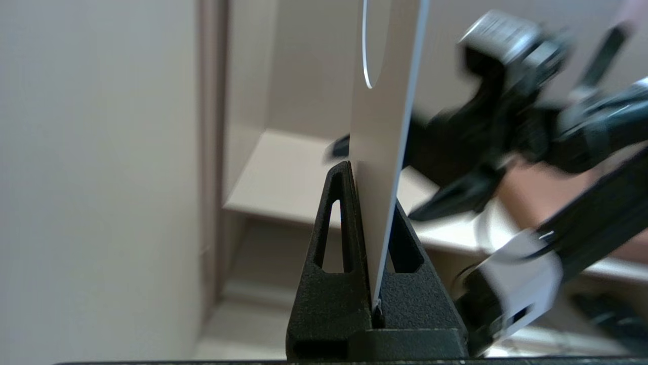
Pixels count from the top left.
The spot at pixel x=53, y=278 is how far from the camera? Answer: I'd estimate 31.4 cm.
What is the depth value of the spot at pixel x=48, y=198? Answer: Close to 29.0 cm.
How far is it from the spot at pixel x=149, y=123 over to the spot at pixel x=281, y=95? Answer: Looks like 60.9 cm.
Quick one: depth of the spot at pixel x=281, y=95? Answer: Looks like 100.7 cm.
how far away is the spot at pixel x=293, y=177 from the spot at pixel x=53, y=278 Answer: Close to 62.5 cm.
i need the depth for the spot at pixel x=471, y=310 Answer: The spot at pixel x=471, y=310 sits about 46.0 cm away.
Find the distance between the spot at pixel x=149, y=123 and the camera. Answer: I'd say 43.9 cm.
